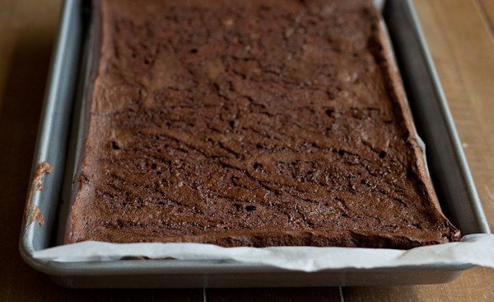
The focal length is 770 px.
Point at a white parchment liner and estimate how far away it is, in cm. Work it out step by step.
Position in the image: (283, 253)
Edge pixels: (36, 253), (491, 257)
Apparent span = √((491 - 36)² + (257 - 253)²) = 455 px
Real span ≈ 24.0 cm
Distance = focal length · real span / apparent span = 770 · 24.0 / 455 = 40.6 cm
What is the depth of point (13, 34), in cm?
60.0
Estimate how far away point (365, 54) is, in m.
0.543
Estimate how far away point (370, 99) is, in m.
0.511
